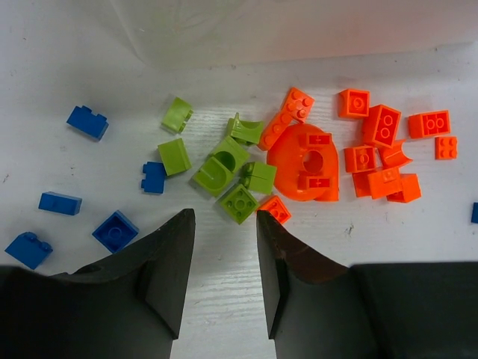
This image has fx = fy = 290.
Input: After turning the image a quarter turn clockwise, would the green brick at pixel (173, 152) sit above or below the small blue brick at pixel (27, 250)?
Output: below
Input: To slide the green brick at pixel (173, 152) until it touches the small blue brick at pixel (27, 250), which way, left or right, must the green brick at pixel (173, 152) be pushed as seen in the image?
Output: left
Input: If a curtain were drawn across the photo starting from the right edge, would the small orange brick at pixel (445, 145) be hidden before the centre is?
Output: yes
